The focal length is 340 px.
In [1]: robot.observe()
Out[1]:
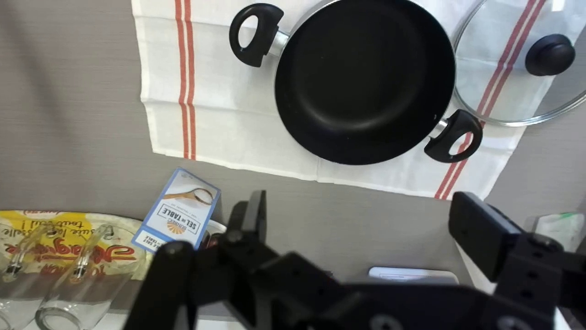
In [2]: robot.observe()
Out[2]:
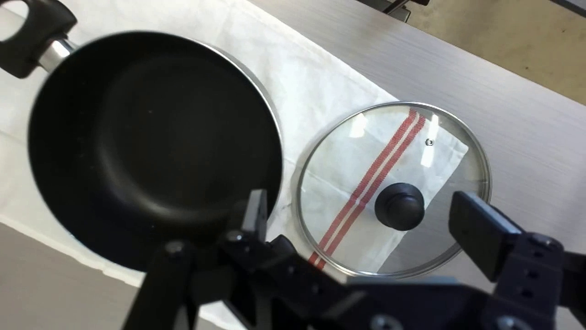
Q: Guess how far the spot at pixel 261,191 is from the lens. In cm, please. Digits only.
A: 15.1
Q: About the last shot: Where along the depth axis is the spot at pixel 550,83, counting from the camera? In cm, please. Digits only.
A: 127.3
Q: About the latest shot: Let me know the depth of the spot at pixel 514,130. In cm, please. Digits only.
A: 41.7
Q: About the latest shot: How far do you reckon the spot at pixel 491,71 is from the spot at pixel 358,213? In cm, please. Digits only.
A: 23.6
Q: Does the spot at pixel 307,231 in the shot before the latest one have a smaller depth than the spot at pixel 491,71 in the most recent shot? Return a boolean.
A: false
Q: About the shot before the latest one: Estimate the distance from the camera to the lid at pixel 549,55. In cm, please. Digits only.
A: 47.6
